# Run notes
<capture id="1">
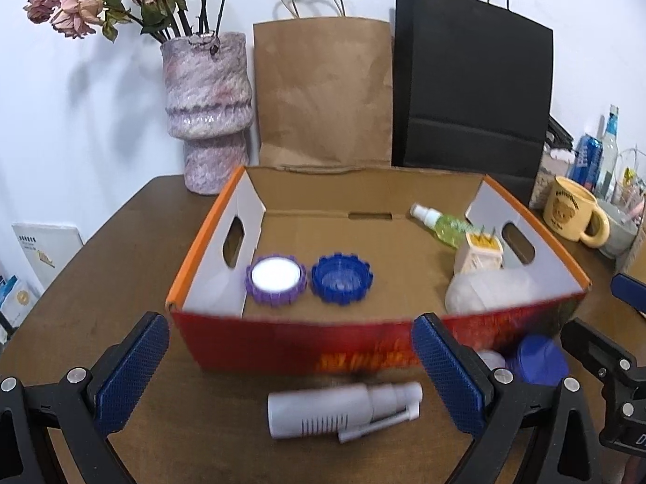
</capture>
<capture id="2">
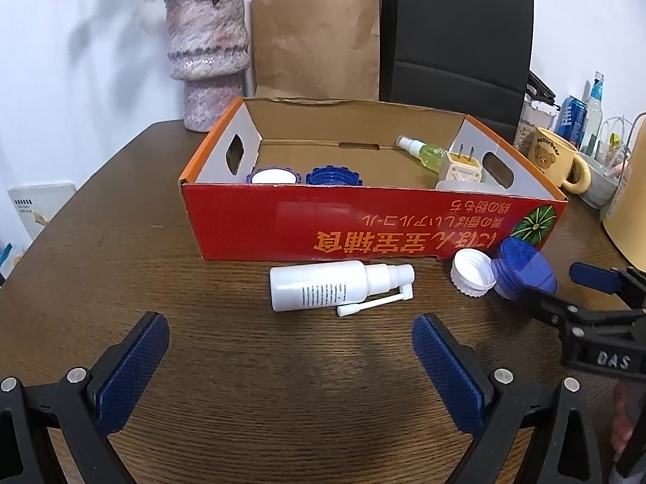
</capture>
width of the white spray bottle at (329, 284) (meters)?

0.034

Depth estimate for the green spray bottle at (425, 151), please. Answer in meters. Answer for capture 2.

0.328

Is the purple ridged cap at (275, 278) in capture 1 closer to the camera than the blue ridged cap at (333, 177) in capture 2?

Yep

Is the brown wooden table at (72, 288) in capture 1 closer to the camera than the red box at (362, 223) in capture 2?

Nope

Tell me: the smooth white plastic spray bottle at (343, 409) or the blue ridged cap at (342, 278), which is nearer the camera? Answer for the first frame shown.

smooth white plastic spray bottle

